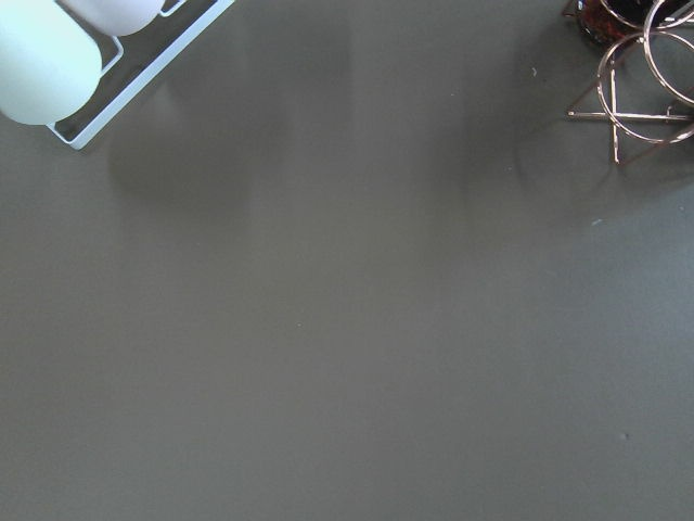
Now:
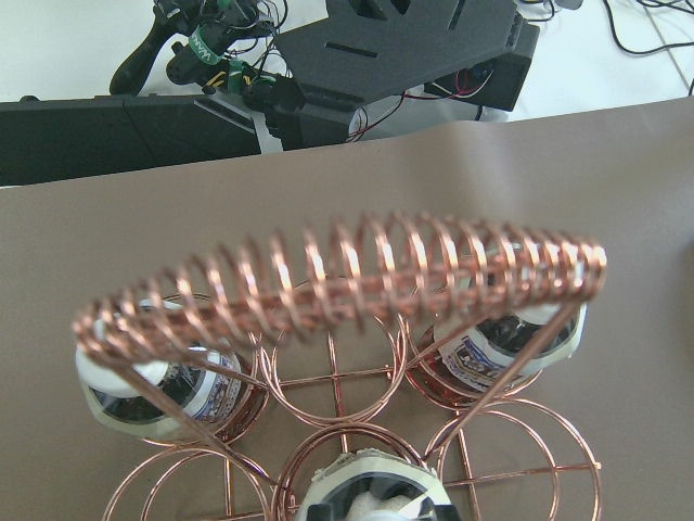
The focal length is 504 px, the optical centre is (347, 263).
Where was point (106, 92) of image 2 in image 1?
out of view
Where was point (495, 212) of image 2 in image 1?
out of view
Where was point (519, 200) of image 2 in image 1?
out of view
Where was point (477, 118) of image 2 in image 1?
out of view
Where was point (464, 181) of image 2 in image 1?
out of view
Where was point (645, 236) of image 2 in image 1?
out of view
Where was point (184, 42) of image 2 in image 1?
out of view
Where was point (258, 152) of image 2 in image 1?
out of view
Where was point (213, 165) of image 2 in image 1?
out of view
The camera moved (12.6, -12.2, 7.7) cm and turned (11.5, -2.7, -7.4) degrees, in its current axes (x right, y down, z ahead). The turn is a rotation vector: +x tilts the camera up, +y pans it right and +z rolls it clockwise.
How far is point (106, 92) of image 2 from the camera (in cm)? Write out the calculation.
Same point in image 1: out of view, so can't triangulate
Depth ≈ 64.4 cm
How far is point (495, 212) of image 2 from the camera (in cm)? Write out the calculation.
Same point in image 1: out of view, so can't triangulate
Depth ≈ 45.6 cm
